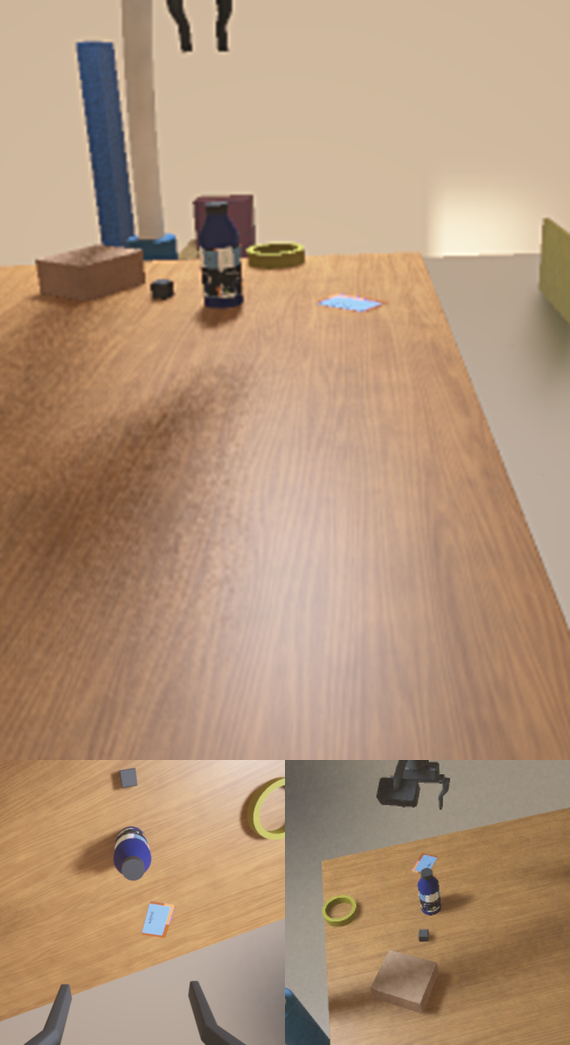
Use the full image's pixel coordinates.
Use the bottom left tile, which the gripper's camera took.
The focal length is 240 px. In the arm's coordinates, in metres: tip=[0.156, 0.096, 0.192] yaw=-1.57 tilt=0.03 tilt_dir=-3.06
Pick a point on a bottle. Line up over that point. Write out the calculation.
Bottle: at (132, 853)
Where the gripper would land: (127, 875)
Error right in the image ≈ 0.007 m
Error up in the image ≈ 0.023 m
Image right, in the arm's axes = (cos(yaw), sin(yaw)) = (cos(-1.57), sin(-1.57)) = (0.001, -1.000)
Image up, in the arm's axes = (-sin(yaw), cos(yaw)) = (1.000, 0.001)
Move = error right × image right + error up × image up = 0.007 × (0.001, -1.000) + 0.023 × (1.000, 0.001) = (0.023, -0.007) m
Goal = tip + move = (0.156, 0.096) + (0.023, -0.007) = (0.179, 0.089) m
Length of the move = √(0.023² + (-0.007)²) = 0.024 m
Lined up before moving (within 0.02 m)? 0.024 ≥ 0.02, so no
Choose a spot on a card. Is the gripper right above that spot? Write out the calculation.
Card: at (158, 919)
Where the gripper would land: (127, 875)
Error right in the image ≈ 0.063 m
Error up in the image ≈ -0.159 m
Image right, in the arm's axes = (cos(yaw), sin(yaw)) = (cos(-1.57), sin(-1.57)) = (0.001, -1.000)
Image up, in the arm's axes = (-sin(yaw), cos(yaw)) = (1.000, 0.001)
Move = error right × image right + error up × image up = 0.063 × (0.001, -1.000) + (-0.159) × (1.000, 0.001) = (-0.159, -0.063) m
Goal = tip + move = (0.156, 0.096) + (-0.159, -0.063) = (-0.003, 0.033) m
Length of the move = √((-0.159)² + (-0.063)²) = 0.171 m
Lined up (within 0.02 m)? 0.171 ≥ 0.02, so no
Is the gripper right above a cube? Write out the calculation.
Cube: at (128, 778)
Where the gripper would land: (127, 875)
Error right in the image ≈ 0.005 m
Error up in the image ≈ 0.110 m
Image right, in the arm's axes = (cos(yaw), sin(yaw)) = (cos(-1.57), sin(-1.57)) = (0.001, -1.000)
Image up, in the arm's axes = (-sin(yaw), cos(yaw)) = (1.000, 0.001)
Move = error right × image right + error up × image up = 0.005 × (0.001, -1.000) + 0.110 × (1.000, 0.001) = (0.110, -0.005) m
Goal = tip + move = (0.156, 0.096) + (0.110, -0.005) = (0.266, 0.091) m
Length of the move = √(0.110² + (-0.005)²) = 0.110 m
Lined up (within 0.02 m)? 0.110 ≥ 0.02, so no
